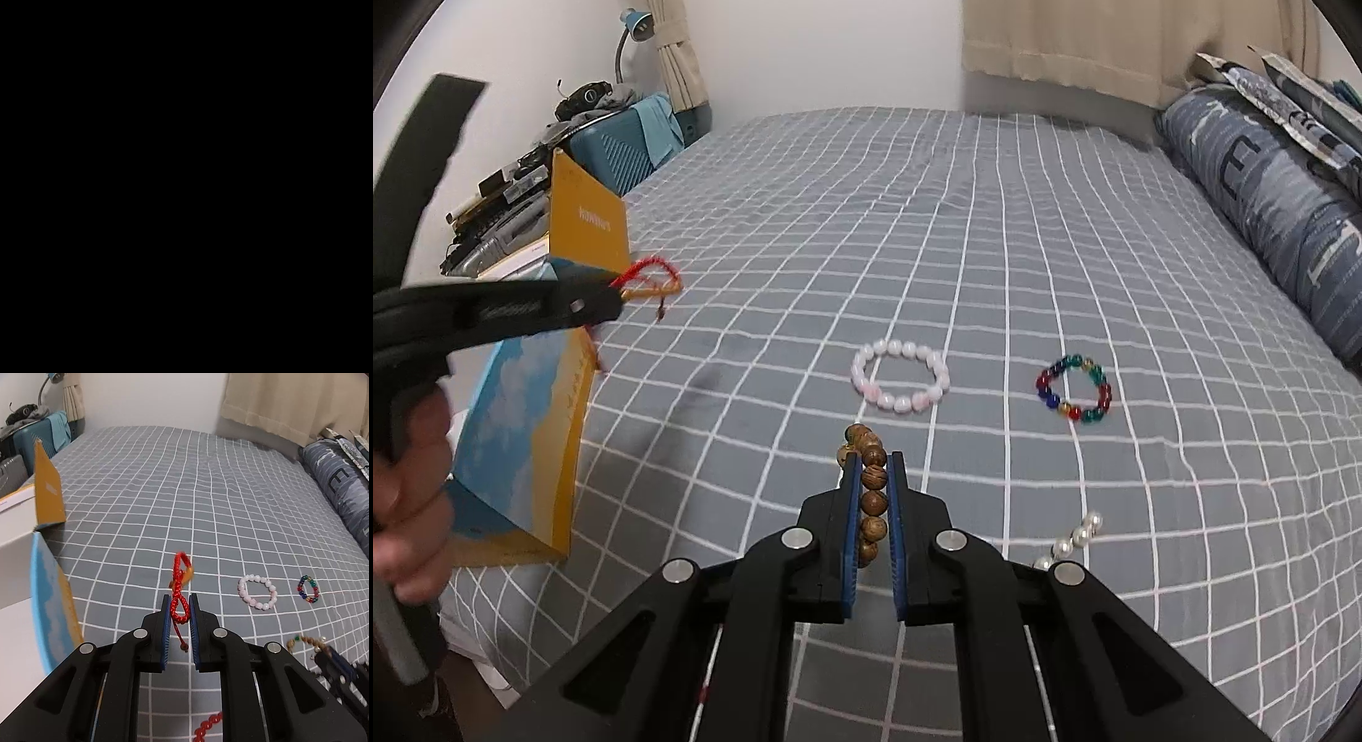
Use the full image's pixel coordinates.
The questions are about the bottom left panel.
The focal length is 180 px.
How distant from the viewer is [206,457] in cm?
68.6

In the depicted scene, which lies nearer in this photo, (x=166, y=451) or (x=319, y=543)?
(x=319, y=543)

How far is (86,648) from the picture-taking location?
59 millimetres

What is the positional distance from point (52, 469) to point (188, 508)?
32.3 cm

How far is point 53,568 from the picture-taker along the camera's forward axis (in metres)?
0.176

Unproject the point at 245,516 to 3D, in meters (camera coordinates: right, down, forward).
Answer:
(0.162, -0.109, 0.435)

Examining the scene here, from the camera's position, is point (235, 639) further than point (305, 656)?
No

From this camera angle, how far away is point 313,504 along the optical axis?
609mm

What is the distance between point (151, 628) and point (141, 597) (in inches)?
6.86

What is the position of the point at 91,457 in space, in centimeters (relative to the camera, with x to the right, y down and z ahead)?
(-40.0, -43.8, 58.7)

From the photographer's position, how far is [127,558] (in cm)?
29.0

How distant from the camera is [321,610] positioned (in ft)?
0.872

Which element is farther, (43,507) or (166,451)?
(166,451)

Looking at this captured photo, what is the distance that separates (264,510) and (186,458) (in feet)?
1.314

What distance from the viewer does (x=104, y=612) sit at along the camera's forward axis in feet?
0.726

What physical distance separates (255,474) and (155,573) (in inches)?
25.71

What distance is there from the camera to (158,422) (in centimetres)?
79.3
